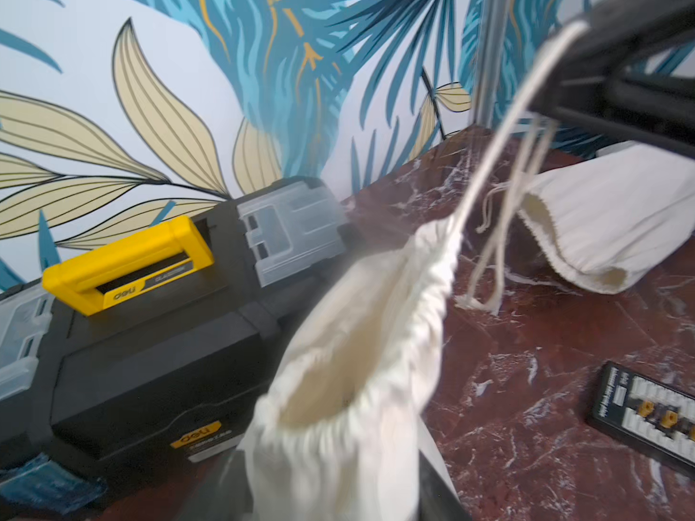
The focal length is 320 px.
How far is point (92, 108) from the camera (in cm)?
37.9
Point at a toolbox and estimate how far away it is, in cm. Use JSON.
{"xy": [74, 403], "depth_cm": 24.4}
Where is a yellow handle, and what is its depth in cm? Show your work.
Location: (74, 278)
Edge pixels: (56, 296), (202, 239)
Span in the image = sqrt((202 - 56)**2 + (296 - 239)**2) = 157 px
Physical span ~ 12.4 cm
Distance = focal length * physical span / span in the image = 320 * 12.4 / 157 = 25.3 cm
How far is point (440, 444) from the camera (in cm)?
33.4
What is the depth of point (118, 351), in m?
0.258
